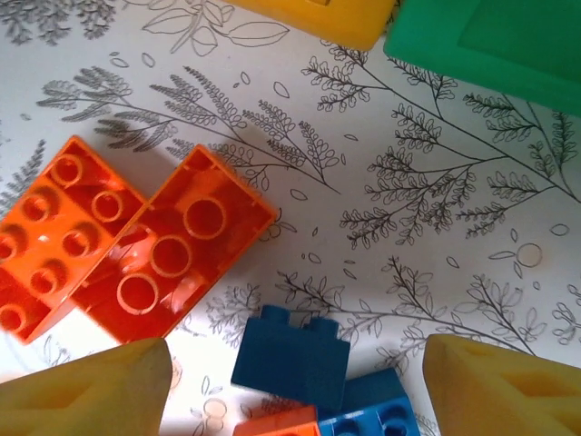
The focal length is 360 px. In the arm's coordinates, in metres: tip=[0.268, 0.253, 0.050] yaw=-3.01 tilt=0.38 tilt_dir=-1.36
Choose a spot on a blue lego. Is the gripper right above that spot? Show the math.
Blue lego: at (290, 359)
Where the gripper would land: (298, 338)
Gap right in the picture ≈ -0.003 m
Gap up in the picture ≈ -0.006 m
Picture right, in the arm's axes = (cos(yaw), sin(yaw)) = (cos(-3.01), sin(-3.01)) = (-0.991, -0.131)
Picture up, in the arm's axes = (-sin(yaw), cos(yaw)) = (0.131, -0.991)
Move = gap right * picture right + gap up * picture up = -0.003 * (-0.991, -0.131) + (-0.006) * (0.131, -0.991) = (0.002, 0.006) m
New position = tip + move = (0.268, 0.253) + (0.002, 0.006) = (0.270, 0.259) m
Length of the move = sqrt(0.002^2 + 0.006^2) = 0.006 m
Lined up (within 0.02 m)? 0.006 < 0.02, so yes
